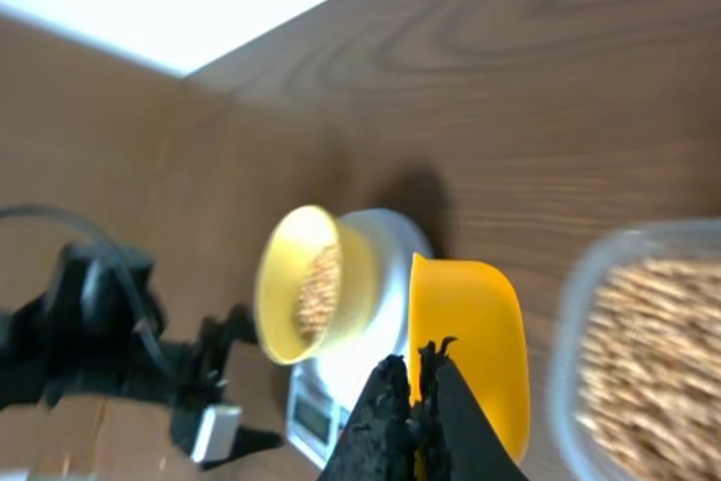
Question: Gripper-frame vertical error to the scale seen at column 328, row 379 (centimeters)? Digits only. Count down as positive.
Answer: +23.4

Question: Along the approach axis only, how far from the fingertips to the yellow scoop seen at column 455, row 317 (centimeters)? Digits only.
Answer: 1.9

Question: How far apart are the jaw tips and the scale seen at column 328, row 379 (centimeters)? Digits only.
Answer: 36.2

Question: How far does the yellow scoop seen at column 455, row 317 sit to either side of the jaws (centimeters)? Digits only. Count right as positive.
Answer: +1.2

